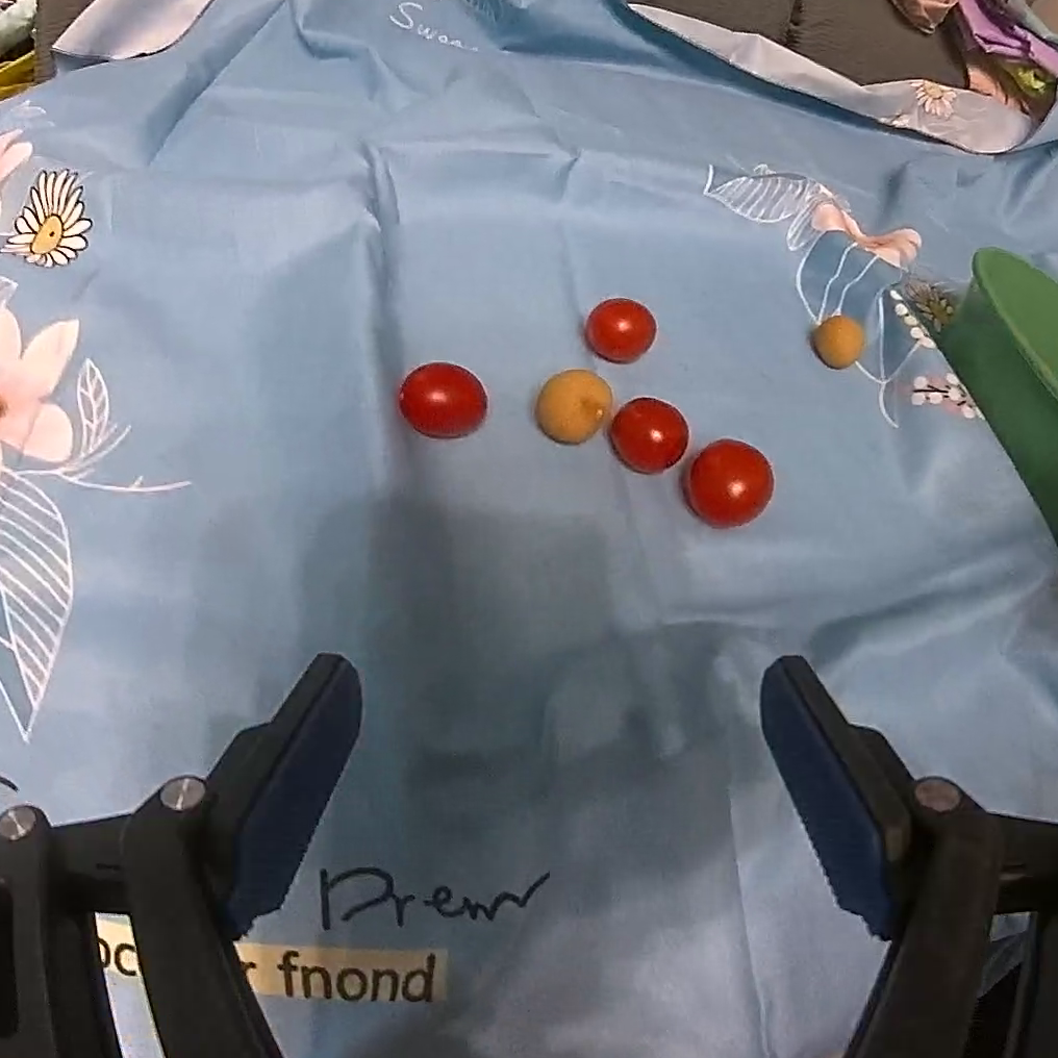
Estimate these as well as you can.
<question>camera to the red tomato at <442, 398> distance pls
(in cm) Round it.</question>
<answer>21 cm</answer>
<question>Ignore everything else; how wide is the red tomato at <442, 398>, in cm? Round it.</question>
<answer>3 cm</answer>
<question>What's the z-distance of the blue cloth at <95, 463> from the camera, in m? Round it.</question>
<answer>0.17 m</answer>
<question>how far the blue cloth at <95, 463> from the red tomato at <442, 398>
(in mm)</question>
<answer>125 mm</answer>
